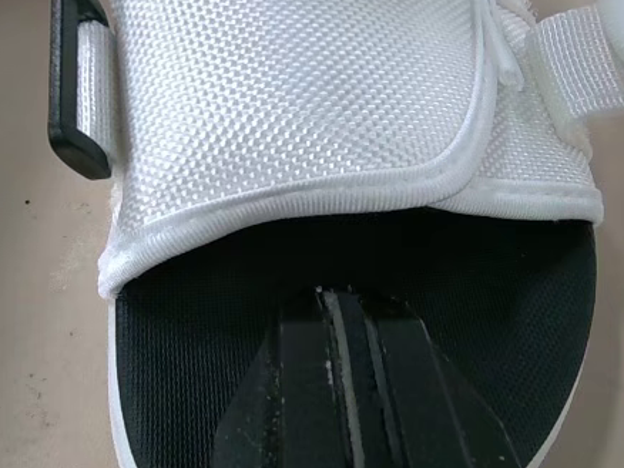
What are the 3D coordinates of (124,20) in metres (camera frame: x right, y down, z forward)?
(-0.038, -0.043, 0.111)

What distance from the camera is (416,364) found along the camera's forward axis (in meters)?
0.066

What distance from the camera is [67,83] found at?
9.5 centimetres

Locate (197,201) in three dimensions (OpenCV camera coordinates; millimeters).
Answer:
(-19, -5, 90)

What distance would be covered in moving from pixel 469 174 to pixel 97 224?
0.343 feet

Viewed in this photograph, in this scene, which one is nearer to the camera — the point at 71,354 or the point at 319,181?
the point at 319,181

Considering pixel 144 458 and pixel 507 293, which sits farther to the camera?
pixel 507 293

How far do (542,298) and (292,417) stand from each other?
7.6 centimetres

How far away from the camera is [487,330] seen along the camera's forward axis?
0.367ft

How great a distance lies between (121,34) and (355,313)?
0.246 ft

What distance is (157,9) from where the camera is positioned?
106 millimetres

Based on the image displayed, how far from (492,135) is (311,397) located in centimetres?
7.2

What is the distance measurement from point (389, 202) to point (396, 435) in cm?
4.5

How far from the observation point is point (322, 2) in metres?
0.105

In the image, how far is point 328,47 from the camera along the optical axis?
0.329 feet

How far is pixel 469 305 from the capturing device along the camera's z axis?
113mm

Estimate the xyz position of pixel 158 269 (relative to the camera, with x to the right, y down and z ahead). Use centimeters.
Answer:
(-2.9, 0.7, 10.4)

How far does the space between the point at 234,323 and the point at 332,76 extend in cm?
4.7

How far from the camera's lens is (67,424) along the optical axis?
0.408ft

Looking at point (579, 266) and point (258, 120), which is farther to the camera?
point (579, 266)

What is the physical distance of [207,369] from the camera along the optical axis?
9.7 centimetres
